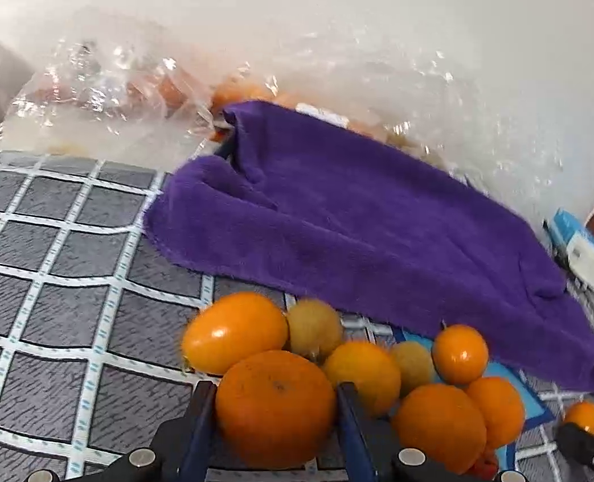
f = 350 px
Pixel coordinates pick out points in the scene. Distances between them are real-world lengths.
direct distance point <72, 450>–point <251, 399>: 6.5 centimetres.
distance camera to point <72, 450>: 8.2 centimetres.
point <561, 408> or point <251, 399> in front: Point <251, 399>.
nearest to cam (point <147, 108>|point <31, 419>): Point <31, 419>.
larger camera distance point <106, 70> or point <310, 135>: Point <310, 135>.
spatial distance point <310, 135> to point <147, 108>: 14.8 centimetres.
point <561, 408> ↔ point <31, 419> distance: 31.3 centimetres.
